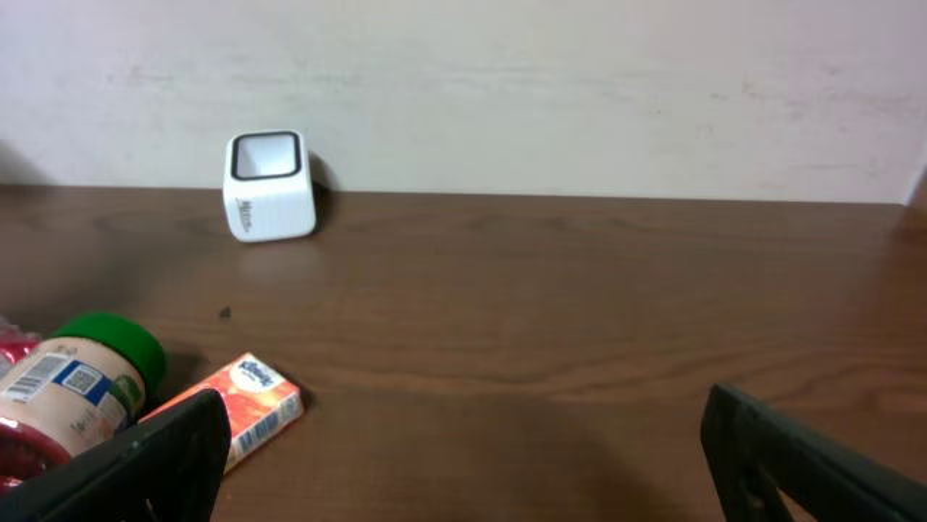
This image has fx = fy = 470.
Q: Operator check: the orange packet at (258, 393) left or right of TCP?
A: left
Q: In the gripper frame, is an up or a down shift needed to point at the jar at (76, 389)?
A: down
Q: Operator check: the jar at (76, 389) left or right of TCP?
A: left
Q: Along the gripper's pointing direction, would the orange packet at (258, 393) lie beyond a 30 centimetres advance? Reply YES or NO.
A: NO
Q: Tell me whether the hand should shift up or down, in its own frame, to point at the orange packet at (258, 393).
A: down
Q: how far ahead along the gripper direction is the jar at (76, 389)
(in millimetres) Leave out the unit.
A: 117
